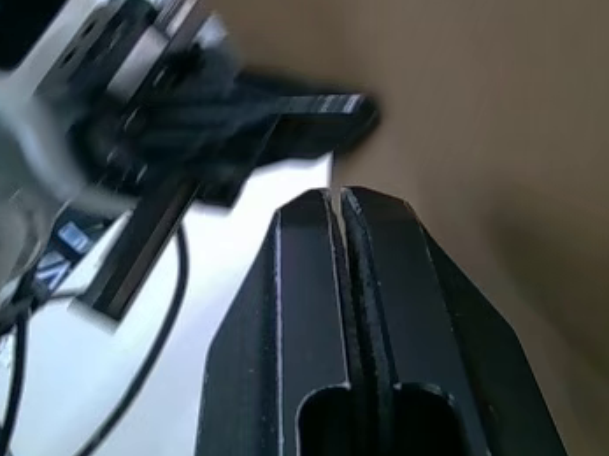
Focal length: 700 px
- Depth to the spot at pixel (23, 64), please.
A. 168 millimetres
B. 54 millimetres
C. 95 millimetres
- A. 168 millimetres
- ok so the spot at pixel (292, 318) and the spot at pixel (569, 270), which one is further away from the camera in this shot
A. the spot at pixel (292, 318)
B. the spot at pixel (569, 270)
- B. the spot at pixel (569, 270)
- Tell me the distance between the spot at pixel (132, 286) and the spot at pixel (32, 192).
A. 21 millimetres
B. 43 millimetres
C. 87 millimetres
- C. 87 millimetres
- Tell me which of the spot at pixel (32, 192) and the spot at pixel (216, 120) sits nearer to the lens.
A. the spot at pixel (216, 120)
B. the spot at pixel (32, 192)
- A. the spot at pixel (216, 120)
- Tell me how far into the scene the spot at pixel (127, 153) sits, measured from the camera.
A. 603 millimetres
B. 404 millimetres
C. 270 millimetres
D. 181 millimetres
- D. 181 millimetres
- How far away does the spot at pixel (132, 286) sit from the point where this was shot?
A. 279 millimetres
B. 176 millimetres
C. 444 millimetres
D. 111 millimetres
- B. 176 millimetres
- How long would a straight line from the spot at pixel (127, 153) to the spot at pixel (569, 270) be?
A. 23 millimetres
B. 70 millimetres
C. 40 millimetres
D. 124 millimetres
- D. 124 millimetres
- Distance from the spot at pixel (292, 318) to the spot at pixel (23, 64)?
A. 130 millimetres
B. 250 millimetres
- A. 130 millimetres
